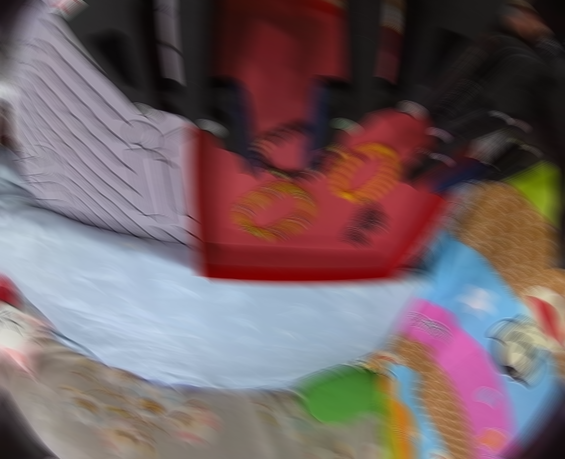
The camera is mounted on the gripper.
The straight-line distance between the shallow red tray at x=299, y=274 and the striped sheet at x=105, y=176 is 24 centimetres.
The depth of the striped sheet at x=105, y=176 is 17 centimetres.
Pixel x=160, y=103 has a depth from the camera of 7 centimetres.
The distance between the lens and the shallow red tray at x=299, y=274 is 24 centimetres.
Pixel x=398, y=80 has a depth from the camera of 6 centimetres.
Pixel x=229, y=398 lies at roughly 66 centimetres from the camera.
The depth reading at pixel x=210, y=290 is 25 centimetres.
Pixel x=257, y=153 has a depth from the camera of 18 centimetres.
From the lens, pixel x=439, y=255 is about 31 centimetres away.
